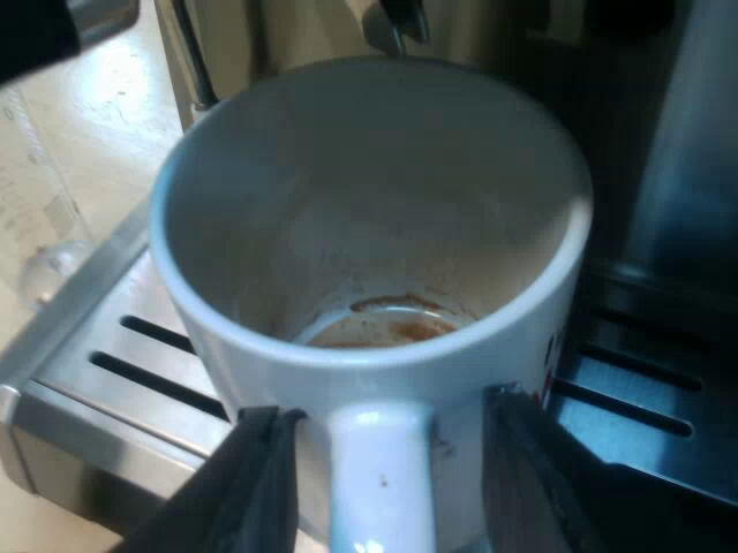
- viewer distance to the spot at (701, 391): 20.6 centimetres
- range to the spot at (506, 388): 11.9 centimetres
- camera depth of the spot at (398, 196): 17.3 centimetres
